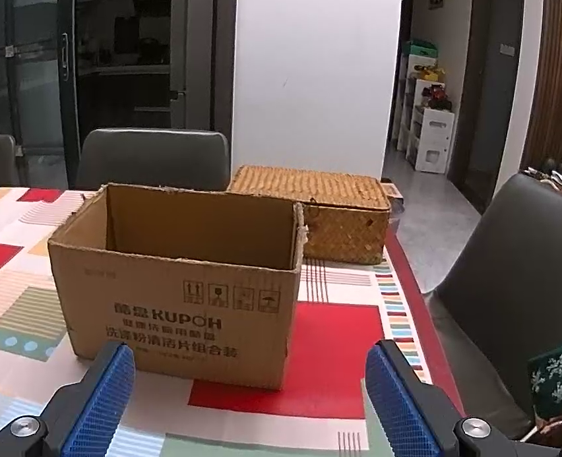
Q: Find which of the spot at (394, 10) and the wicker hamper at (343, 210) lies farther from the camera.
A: the spot at (394, 10)
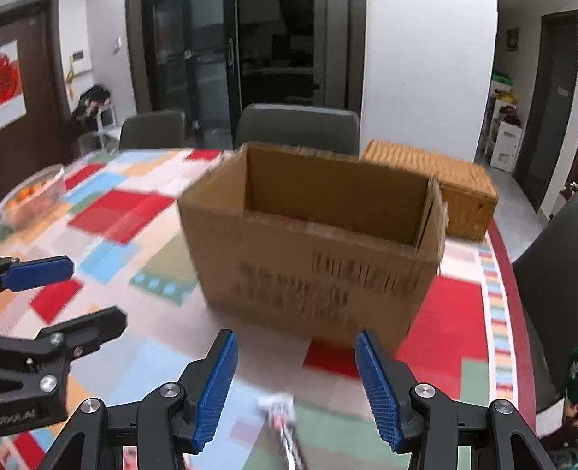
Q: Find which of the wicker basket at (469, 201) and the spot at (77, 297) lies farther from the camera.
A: the wicker basket at (469, 201)
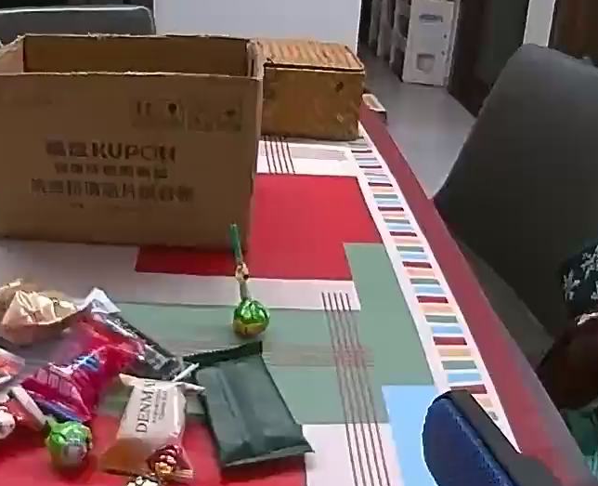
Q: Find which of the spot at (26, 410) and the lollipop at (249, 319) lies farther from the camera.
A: the lollipop at (249, 319)
